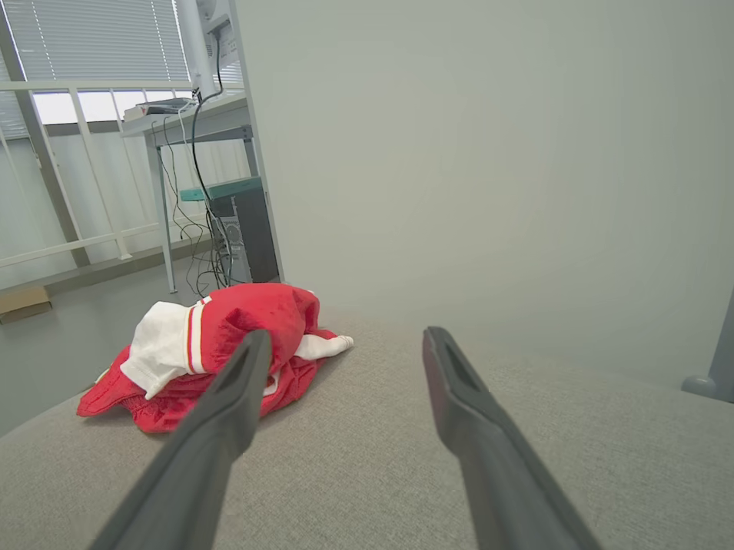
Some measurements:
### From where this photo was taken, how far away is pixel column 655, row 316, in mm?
Pixel column 655, row 316 is at a depth of 549 mm.

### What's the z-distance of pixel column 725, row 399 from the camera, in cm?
In camera coordinates, pixel column 725, row 399 has a depth of 51.8 cm.

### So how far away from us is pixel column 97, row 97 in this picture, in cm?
The camera is separated from pixel column 97, row 97 by 192.8 cm.

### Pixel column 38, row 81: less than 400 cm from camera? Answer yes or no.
yes

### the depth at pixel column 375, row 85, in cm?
In this image, the depth of pixel column 375, row 85 is roughly 71.7 cm.

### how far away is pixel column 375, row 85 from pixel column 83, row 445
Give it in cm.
Pixel column 83, row 445 and pixel column 375, row 85 are 69.7 cm apart.

